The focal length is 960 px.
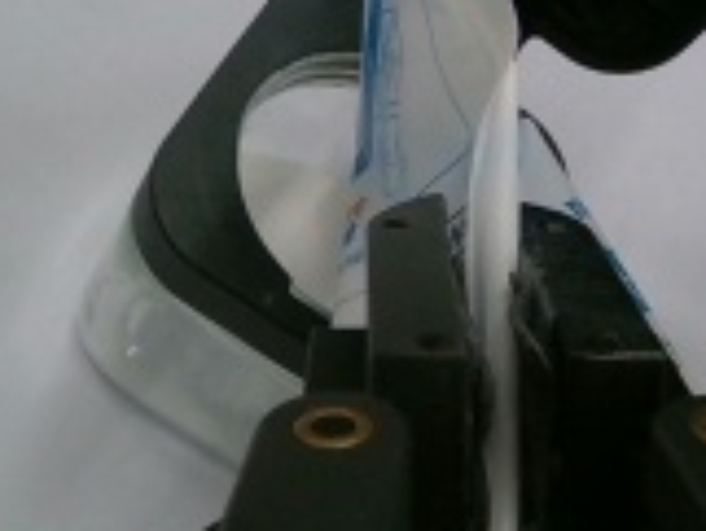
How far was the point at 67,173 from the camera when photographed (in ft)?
0.797

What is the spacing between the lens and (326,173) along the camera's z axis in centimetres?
27.6

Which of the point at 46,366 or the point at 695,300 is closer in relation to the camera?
the point at 46,366

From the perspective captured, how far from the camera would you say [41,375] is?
222 millimetres

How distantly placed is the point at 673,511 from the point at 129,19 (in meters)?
0.233

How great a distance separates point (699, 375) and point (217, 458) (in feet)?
0.534

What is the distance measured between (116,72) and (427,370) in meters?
0.200

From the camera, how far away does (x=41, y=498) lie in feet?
0.695

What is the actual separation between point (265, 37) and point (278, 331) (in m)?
0.058

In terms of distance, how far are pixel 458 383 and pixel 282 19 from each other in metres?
0.119

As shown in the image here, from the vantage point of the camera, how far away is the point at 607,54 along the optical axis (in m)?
0.198

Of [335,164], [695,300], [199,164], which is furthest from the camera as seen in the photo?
[695,300]

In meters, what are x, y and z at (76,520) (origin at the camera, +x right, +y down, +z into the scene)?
(-0.061, 0.057, 0.213)

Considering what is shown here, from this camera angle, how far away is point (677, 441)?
71 mm

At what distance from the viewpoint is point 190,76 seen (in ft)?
0.882

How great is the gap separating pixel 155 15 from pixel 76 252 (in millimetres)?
77

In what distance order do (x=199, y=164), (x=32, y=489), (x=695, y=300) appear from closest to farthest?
(x=199, y=164)
(x=32, y=489)
(x=695, y=300)

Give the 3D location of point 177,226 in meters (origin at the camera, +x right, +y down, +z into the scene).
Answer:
(-0.029, -0.007, 0.159)

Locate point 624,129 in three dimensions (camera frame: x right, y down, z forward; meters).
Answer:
(0.096, -0.048, 0.332)

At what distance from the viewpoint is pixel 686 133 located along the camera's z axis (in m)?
0.344

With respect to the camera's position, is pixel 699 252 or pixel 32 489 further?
pixel 699 252

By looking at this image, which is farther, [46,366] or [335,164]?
[335,164]

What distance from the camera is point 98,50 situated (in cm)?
26.0
